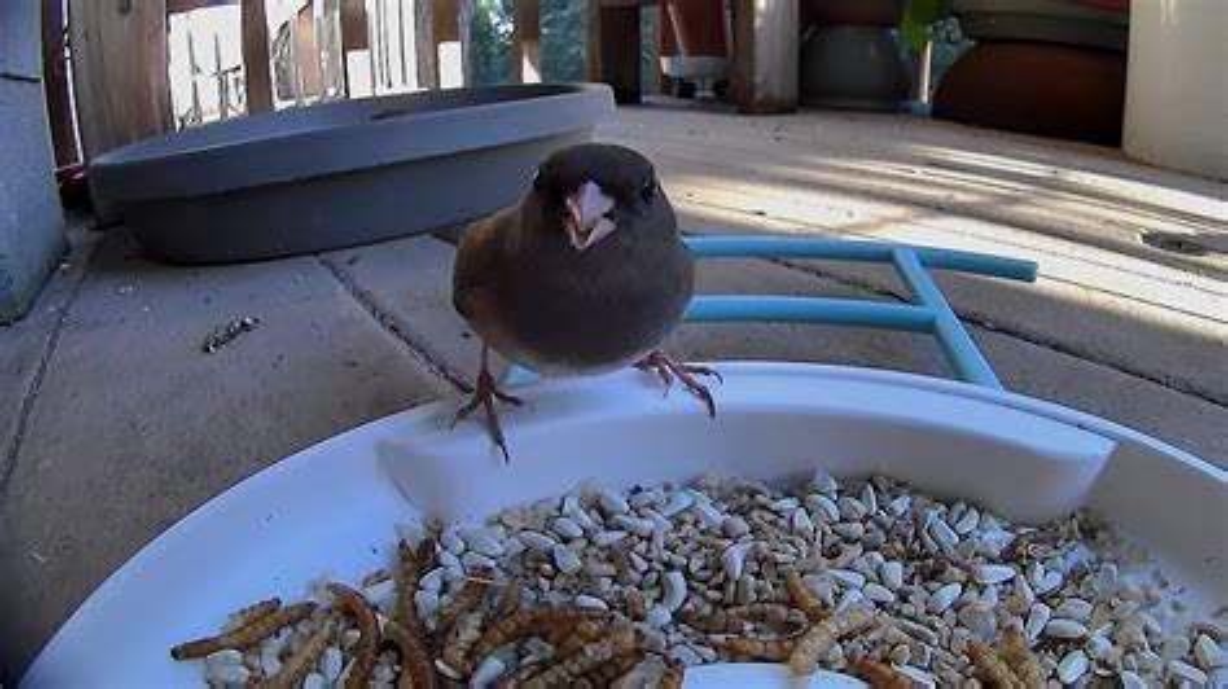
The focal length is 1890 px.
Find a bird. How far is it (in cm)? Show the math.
Position in the image: (579, 278)
Edges: (454, 426), (651, 164)
Size in pixels = √((651 − 454)² + (426 − 164)²) = 328 px
True size ≈ 9.0 cm
Distance = focal length × true size / size in pixels = 1890 × 9.0 / 328 = 51.9 cm
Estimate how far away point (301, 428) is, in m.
0.586
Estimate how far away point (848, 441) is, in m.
0.535
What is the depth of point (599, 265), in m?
0.519
